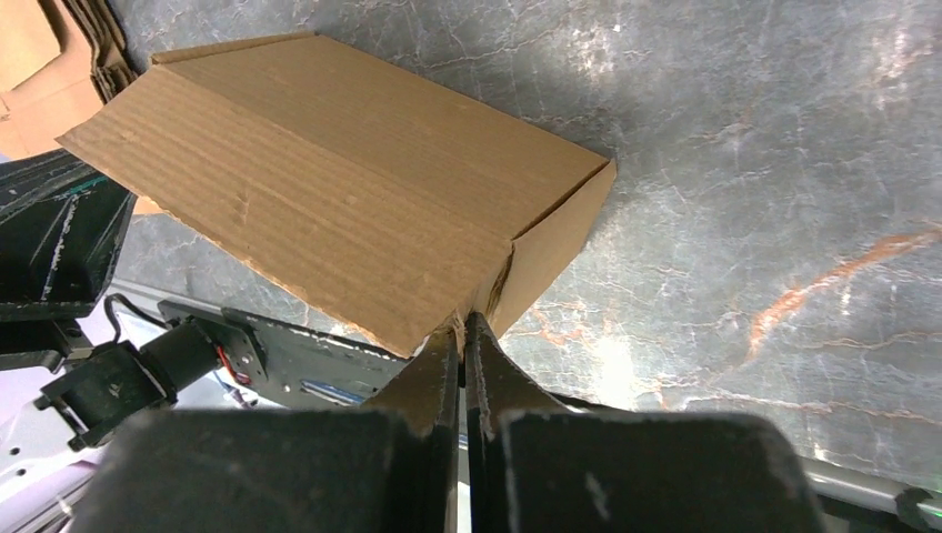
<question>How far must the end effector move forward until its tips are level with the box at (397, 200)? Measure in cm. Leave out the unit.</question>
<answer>3.2</answer>
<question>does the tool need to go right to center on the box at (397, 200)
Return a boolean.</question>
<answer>False</answer>
